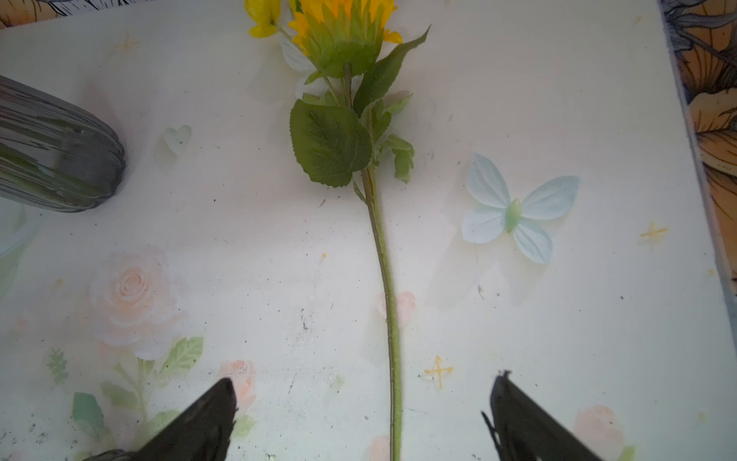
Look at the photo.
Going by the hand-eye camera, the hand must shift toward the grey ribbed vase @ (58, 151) up.
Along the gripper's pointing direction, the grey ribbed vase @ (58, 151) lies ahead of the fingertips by 0.183 m.
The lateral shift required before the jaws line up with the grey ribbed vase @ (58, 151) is 0.281 m to the left.
